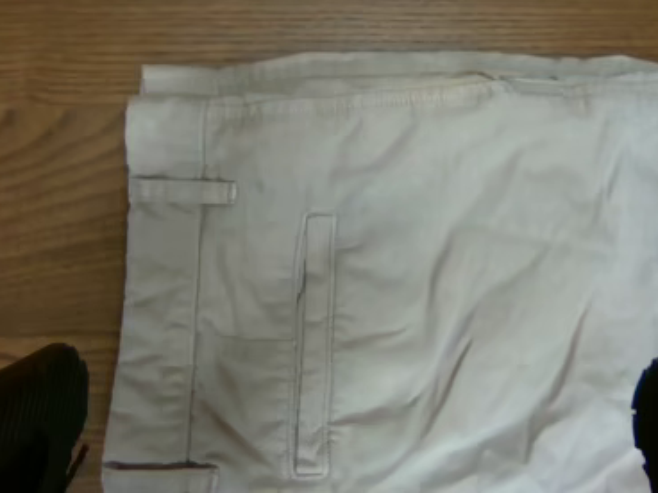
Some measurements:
how far ahead of the gripper tips is the cloth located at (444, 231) along its axis
(in meters) No need to be exact.
about 0.22 m
How far across, left or right, is the cloth from the jaws (meters)? No need to be exact.
0.05 m to the right
